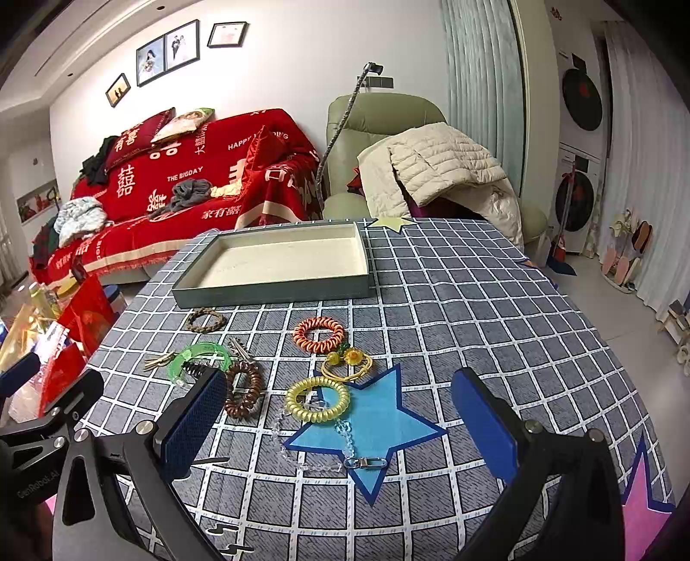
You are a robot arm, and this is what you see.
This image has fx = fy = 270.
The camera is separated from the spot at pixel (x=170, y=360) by 0.270 m.
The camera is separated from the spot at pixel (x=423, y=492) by 0.149 m.
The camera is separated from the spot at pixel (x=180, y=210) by 1.214 m.
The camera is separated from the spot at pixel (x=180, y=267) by 0.470 m.
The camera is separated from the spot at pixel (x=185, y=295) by 0.344 m.
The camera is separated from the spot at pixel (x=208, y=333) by 0.311 m.
